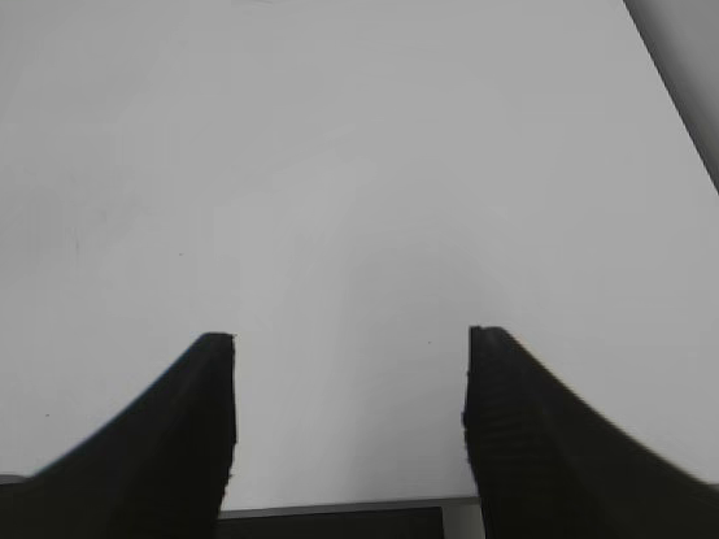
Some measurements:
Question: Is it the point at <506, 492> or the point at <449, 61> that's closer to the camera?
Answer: The point at <506, 492>.

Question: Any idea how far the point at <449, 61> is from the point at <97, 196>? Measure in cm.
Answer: 28.7 centimeters.

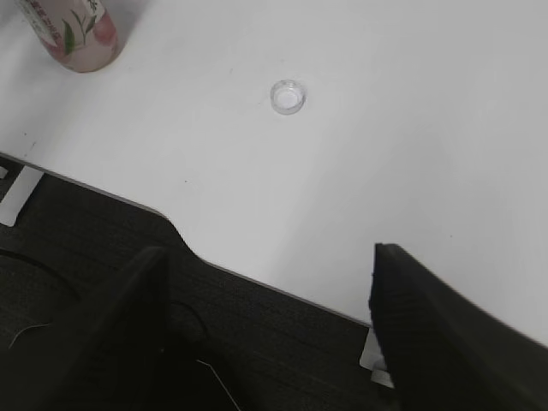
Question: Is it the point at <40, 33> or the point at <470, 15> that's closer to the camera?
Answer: The point at <40, 33>.

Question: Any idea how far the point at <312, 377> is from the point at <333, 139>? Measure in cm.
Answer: 81.8 centimeters.

